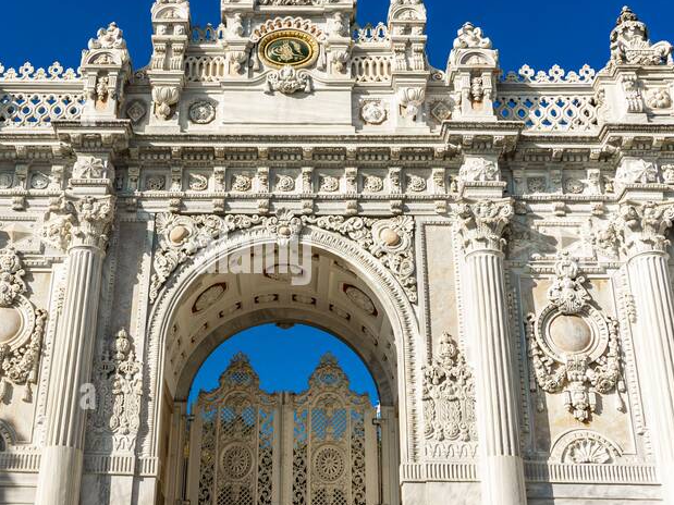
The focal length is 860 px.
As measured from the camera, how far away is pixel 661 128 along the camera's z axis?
16911 millimetres

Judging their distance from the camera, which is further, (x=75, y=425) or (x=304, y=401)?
(x=304, y=401)

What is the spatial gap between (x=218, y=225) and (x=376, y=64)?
4878mm

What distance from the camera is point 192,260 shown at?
1614 cm

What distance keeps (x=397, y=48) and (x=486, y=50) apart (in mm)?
1758

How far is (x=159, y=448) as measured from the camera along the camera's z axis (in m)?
15.0

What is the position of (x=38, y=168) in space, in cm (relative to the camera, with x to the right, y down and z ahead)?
(-595, -169, 1684)

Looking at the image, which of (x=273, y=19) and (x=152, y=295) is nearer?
(x=152, y=295)

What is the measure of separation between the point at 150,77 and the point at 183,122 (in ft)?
3.90

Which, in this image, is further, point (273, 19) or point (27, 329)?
point (273, 19)

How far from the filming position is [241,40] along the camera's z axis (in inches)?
715

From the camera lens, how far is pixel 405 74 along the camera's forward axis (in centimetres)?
1777

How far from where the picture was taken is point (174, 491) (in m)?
17.1

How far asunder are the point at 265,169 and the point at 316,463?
612 centimetres

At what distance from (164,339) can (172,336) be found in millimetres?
715

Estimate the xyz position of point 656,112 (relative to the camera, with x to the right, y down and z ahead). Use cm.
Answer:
(613, -268, 1764)

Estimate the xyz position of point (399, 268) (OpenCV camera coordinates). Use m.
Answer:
(1.12, 0.30, 16.25)

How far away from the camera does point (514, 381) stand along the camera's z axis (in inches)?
598

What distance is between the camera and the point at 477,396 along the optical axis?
49.2 ft

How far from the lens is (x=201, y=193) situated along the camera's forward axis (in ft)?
55.0

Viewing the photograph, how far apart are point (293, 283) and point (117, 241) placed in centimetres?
362
